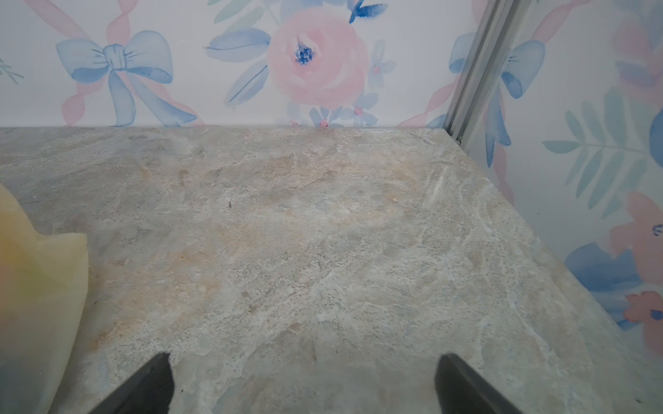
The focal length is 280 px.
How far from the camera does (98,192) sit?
278 millimetres

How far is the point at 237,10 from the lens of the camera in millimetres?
360

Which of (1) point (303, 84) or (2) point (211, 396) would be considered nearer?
(2) point (211, 396)

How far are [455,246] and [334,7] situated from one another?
32.3 centimetres

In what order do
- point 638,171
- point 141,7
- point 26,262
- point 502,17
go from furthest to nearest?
point 502,17 > point 141,7 > point 638,171 > point 26,262

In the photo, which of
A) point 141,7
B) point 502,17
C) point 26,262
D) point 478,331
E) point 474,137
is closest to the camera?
point 26,262

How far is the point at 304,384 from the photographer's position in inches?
6.93

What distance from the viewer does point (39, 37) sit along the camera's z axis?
331 mm

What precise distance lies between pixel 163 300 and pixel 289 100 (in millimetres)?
330

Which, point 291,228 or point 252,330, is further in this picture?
point 291,228

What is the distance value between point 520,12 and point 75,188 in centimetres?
56.8

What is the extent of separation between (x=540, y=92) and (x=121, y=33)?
1.743ft

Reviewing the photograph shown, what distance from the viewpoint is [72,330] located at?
166 mm

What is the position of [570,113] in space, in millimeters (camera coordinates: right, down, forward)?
(255, -94, 325)

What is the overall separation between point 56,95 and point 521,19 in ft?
2.102

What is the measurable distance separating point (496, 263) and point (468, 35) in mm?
326

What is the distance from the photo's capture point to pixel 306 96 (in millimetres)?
440

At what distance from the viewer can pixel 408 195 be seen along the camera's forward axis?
33.0 cm

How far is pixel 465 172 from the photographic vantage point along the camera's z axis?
0.375 meters

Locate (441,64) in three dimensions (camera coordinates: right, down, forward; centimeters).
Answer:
(16.6, -20.4, 44.7)

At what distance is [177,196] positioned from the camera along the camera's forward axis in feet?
0.939

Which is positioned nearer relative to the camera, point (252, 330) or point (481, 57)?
point (252, 330)

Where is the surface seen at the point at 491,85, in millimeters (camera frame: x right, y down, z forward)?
(232, -166, 432)
